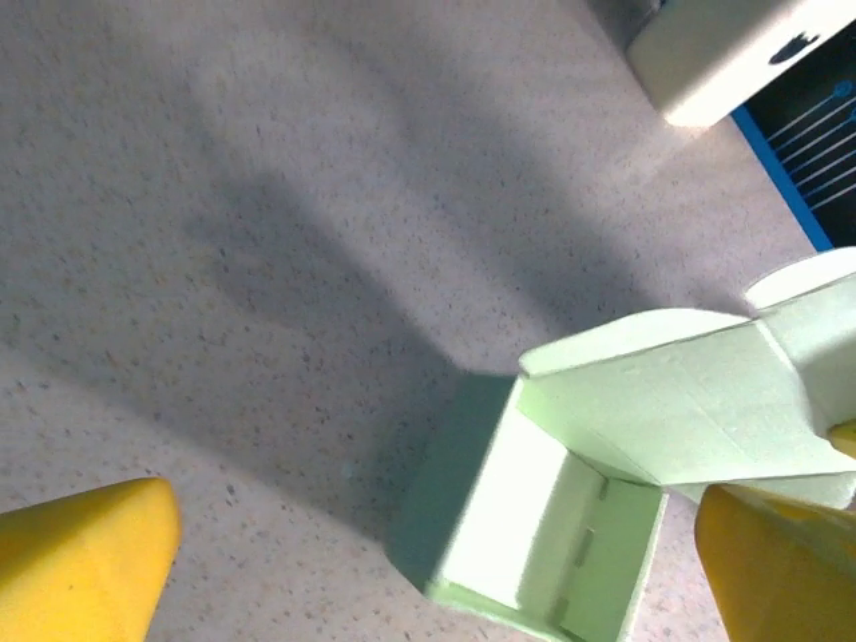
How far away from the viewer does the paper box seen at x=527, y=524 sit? Roughly 33.2cm.
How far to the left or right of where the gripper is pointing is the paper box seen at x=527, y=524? Right 5.9cm.
